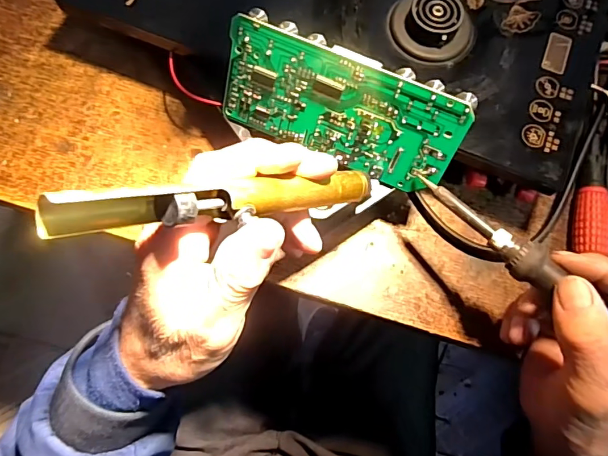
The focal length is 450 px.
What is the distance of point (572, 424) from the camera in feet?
0.762

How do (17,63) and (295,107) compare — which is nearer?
(295,107)

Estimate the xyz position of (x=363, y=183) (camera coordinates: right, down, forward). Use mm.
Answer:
(35, -26, 262)

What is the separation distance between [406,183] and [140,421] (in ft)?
0.709

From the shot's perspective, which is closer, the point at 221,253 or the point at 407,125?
the point at 221,253

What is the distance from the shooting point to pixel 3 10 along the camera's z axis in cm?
35.8

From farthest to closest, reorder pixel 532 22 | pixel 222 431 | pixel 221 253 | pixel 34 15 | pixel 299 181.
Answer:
pixel 222 431
pixel 34 15
pixel 532 22
pixel 299 181
pixel 221 253

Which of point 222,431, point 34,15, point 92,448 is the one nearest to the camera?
point 92,448

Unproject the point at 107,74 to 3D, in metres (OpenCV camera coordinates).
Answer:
(-0.153, -0.119, 0.349)

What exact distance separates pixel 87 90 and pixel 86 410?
0.233 m

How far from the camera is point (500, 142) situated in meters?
0.292

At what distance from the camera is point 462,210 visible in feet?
0.872

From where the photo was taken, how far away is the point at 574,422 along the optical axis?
0.231 meters

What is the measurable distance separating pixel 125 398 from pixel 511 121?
0.948 feet

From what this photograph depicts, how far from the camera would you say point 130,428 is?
25.8cm

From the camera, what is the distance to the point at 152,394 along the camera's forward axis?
237 millimetres

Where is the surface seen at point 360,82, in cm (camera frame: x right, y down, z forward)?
(3.3, -8.5, 26.1)

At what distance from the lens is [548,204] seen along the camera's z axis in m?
0.333

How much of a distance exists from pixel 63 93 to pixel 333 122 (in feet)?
0.700

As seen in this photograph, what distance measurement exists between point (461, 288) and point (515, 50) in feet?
0.556

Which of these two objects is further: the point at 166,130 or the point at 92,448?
the point at 166,130

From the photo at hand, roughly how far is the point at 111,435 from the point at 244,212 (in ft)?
0.526

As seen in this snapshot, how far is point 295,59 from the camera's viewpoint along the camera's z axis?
0.266 metres
